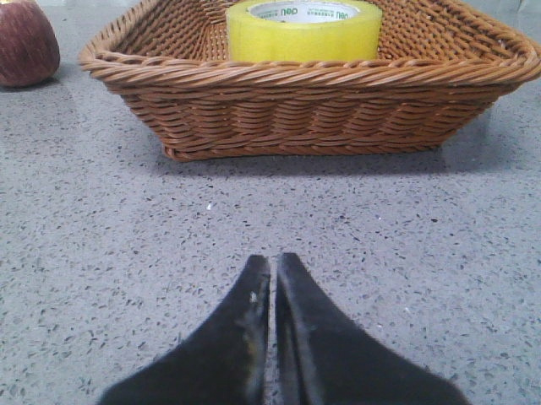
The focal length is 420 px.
Tell me the distance between the camera and point (500, 214).
Answer: around 0.212 meters
What's the distance from my viewpoint to point (23, 390)?
Answer: around 0.138 meters
From the camera's point of view, which is nearer: point (266, 180) or point (430, 390)?
Answer: point (430, 390)
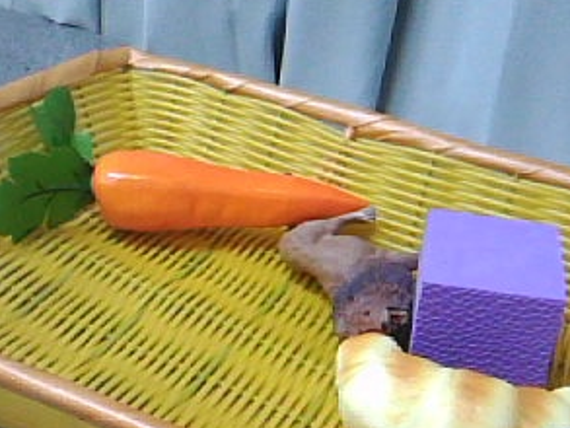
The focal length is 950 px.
Tell me the distance between the camera and point (90, 166).
Answer: around 0.484 meters
What's the distance from my viewpoint to point (434, 193)?
Answer: around 0.497 meters
From the camera's point of view, which is nearer: point (8, 176) or point (518, 335)?
Answer: point (518, 335)
